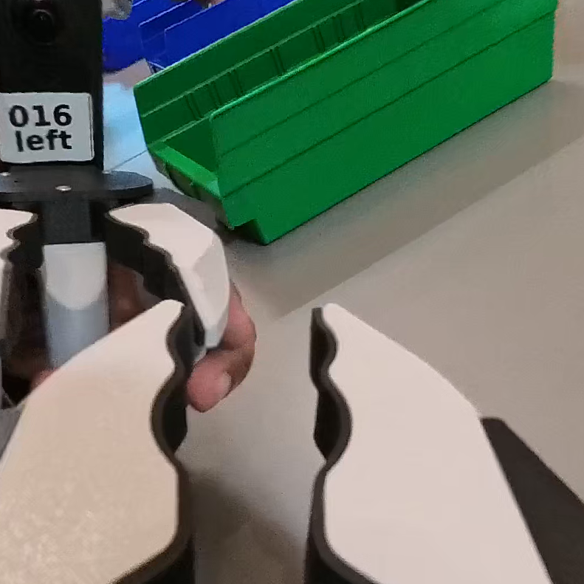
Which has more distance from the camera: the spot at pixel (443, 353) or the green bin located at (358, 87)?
the green bin located at (358, 87)
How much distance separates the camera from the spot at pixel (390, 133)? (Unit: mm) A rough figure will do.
439 mm
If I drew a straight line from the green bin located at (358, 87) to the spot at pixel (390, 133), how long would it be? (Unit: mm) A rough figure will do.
46 mm
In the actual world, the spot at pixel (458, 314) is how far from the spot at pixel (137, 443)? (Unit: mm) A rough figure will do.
243 mm
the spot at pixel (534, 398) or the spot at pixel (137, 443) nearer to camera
the spot at pixel (137, 443)
